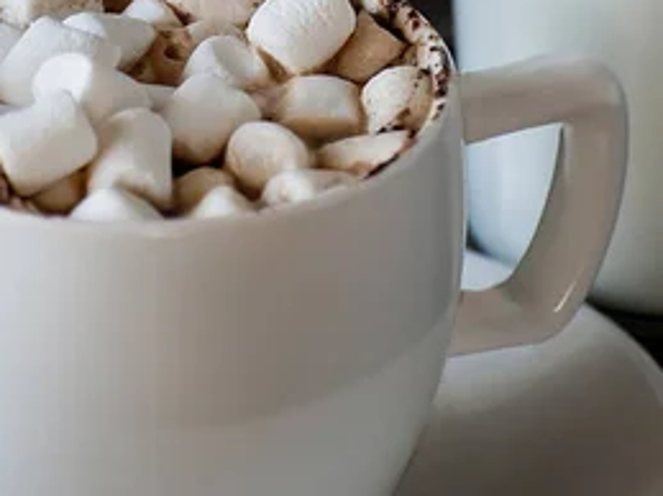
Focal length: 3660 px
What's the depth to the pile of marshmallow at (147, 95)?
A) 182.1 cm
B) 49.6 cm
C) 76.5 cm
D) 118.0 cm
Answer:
B) 49.6 cm
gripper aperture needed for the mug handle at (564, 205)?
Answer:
2.4 cm
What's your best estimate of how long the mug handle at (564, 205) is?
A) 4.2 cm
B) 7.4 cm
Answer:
A) 4.2 cm
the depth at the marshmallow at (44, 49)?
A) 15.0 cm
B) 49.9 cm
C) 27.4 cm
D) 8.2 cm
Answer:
B) 49.9 cm
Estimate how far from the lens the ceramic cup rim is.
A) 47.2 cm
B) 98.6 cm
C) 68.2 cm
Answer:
A) 47.2 cm
